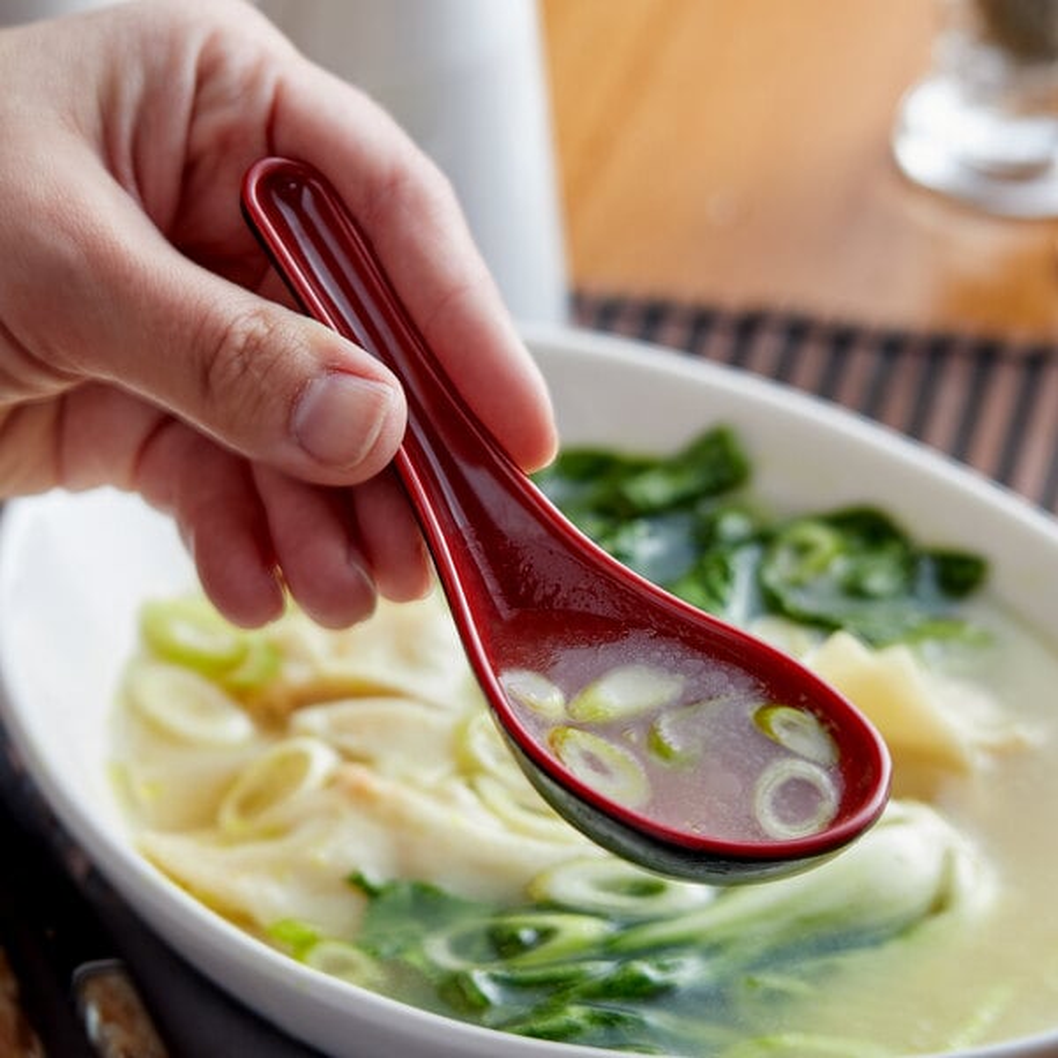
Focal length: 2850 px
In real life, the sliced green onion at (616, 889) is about 0.030 m long.
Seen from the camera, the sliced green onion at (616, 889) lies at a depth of 0.464 m.
